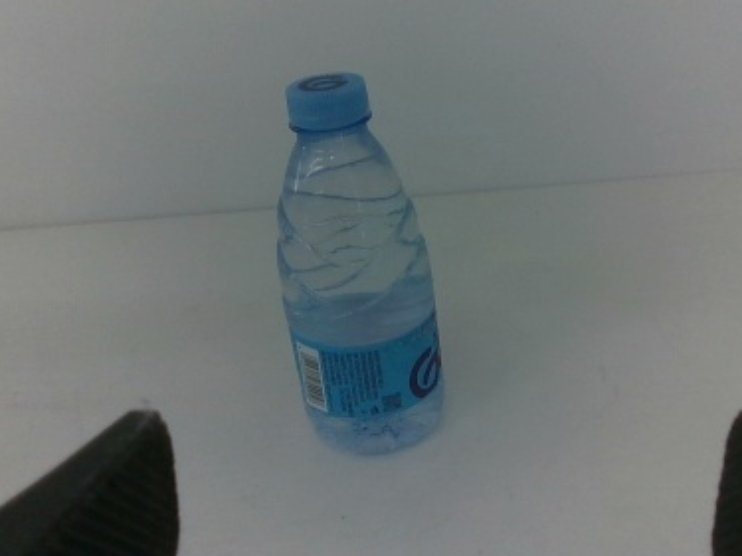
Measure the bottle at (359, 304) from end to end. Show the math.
Actual span ≈ 16.0 cm
Endpoints: (327, 76), (380, 452)
Span in pixels = √((380 - 327)² + (452 - 76)²) = 380 px
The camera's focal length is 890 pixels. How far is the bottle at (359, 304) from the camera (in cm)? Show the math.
Depth = focal length · actual span / span in pixels = 890 · 16.0 / 380 = 37.5 cm
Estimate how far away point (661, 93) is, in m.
0.611
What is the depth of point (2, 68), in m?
0.624
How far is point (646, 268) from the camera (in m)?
0.521
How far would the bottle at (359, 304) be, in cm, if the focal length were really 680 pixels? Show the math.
Depth = focal length · actual span / span in pixels = 680 · 16.0 / 380 = 28.6 cm
